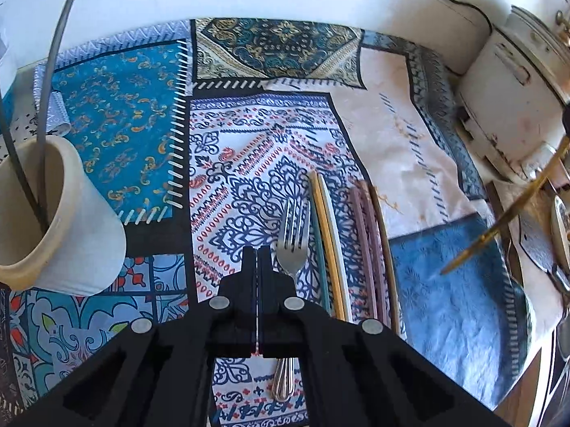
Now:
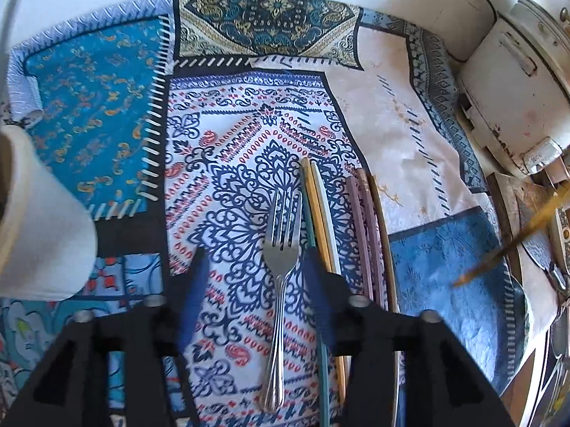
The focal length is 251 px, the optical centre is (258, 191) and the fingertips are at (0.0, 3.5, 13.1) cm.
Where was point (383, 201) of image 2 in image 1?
[384, 208]
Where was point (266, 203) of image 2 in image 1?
[278, 211]
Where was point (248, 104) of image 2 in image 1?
[261, 124]
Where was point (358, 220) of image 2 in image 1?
[360, 225]
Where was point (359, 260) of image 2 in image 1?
[362, 261]
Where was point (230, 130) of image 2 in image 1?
[246, 147]
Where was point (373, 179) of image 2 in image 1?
[374, 189]
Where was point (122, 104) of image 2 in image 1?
[146, 122]
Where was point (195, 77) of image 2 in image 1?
[213, 98]
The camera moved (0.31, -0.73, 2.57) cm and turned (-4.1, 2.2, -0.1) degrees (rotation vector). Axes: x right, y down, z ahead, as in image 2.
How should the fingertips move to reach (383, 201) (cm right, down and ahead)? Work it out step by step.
Match in image 1: (384, 208)
Lens distortion: noticeable, but triangulation still works here
Without the rotation = (384, 208) rotated by (4.1, -2.2, 0.1) degrees = (372, 190)
Parallax in x = 372 - 383 = -11 px
Pixels from centre = 372 - 258 = 114 px
Depth = (focal length × move right - pixels from centre × move ahead) / parallax = (251 × 0.31 - 114 × 2.57) / (-11) = (77.81 - 292.98) / (-11) = -215.17 / (-11) = 19.6 cm
Right of the camera ≈ 10.9 cm
Down from the camera ≈ 0.9 cm
From the fingertips = (right, down, depth) - fingertips = (10.9, 0.9, 19.6) - (0.0, 3.5, 13.1) = (10.9, -2.6, 6.5) cm
Between the fingers? no
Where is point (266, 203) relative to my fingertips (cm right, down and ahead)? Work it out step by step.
Match in image 1: (278, 211)
Lens distortion: small
Without the rotation = (278, 211) rotated by (4.1, -2.2, 0.1) degrees = (268, 193)
Parallax in y = 193 - 203 = -10 px
Pixels from centre = 193 - 191 = 2 px
Depth = (focal length × move down - pixels from centre × move ahead) / parallax = (251 × (-0.73) - 2 × 2.57) / (-10) = (-183.23 - 5.14) / (-10) = -188.37 / (-10) = 18.8 cm
Right of the camera = (x - centre x) × depth / focal length = (266 - 258) × 18.8 / 251 = 0.6 cm
Down from the camera = (y - centre y) × depth / focal length = (203 - 191) × 18.8 / 251 = 0.9 cm
From the fingertips = (right, down, depth) - fingertips = (0.6, 0.9, 18.8) - (0.0, 3.5, 13.1) = (0.6, -2.6, 5.7) cm
Between the fingers? no
